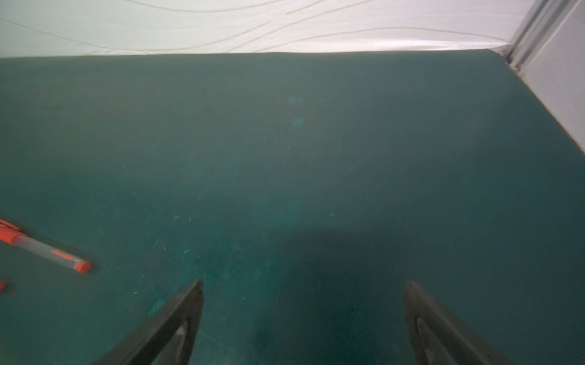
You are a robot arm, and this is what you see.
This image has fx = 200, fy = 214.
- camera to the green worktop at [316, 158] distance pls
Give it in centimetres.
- about 23.4 cm
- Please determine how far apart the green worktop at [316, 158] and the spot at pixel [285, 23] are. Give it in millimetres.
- about 281 mm
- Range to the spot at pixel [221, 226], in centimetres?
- about 19.4 cm
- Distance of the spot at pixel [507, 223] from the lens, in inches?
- about 7.0 in
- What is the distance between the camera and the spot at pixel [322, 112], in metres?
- about 0.280 m
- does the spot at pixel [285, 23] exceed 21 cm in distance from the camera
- yes
